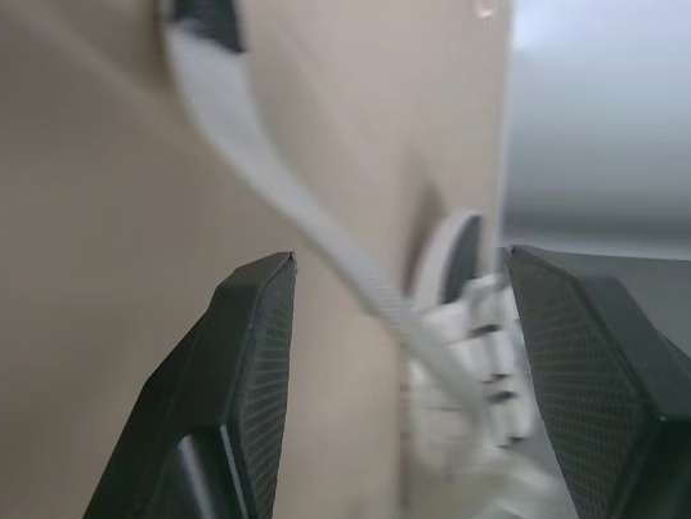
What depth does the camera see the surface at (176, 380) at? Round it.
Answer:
approx. 0.07 meters
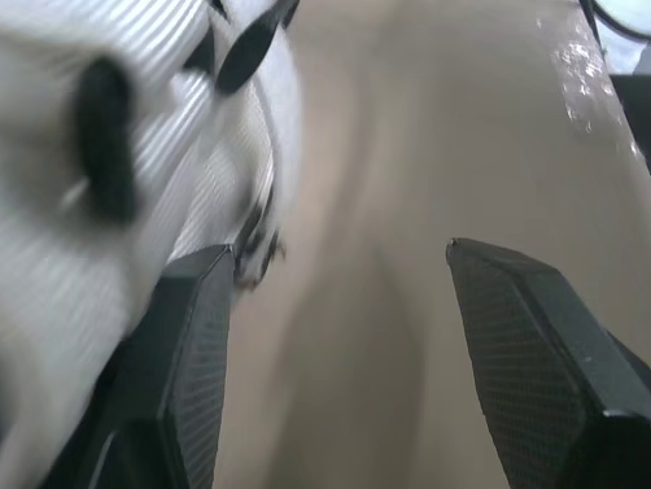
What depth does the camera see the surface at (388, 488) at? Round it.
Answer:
approx. 0.09 meters
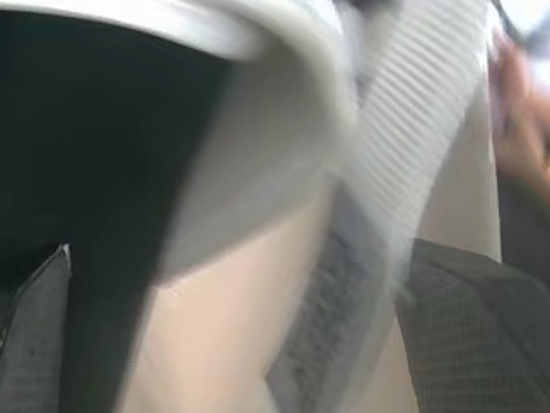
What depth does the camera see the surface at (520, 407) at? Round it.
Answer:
approx. 0.07 meters
